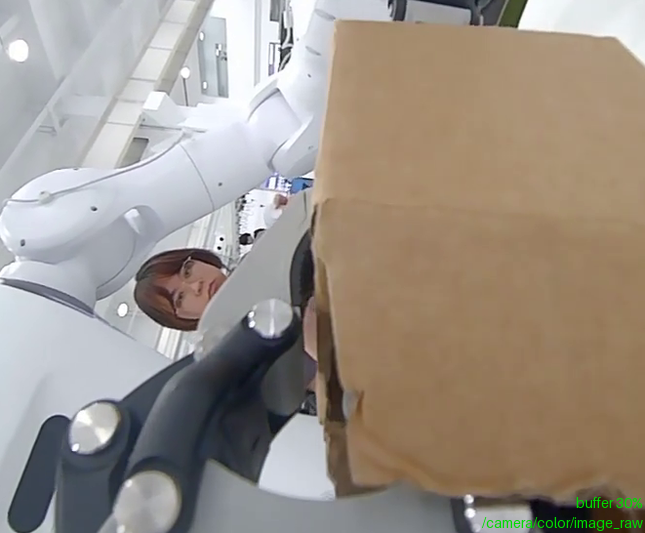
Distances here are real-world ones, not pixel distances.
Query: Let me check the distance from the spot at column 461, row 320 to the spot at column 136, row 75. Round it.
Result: Around 695 centimetres, point to point.
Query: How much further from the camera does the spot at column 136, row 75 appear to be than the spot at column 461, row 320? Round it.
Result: It's 594 centimetres farther away.
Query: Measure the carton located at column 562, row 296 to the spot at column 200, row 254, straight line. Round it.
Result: Somewhere around 119 centimetres.
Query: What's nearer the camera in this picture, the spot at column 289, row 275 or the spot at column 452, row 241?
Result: The spot at column 452, row 241 is nearer.
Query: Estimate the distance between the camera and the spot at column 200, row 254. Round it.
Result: About 120 centimetres.
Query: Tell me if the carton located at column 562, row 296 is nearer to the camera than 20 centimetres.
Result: Yes.
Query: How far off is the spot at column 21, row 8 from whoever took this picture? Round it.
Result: Roughly 456 centimetres.
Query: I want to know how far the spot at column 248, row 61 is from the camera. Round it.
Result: About 626 centimetres from the camera.
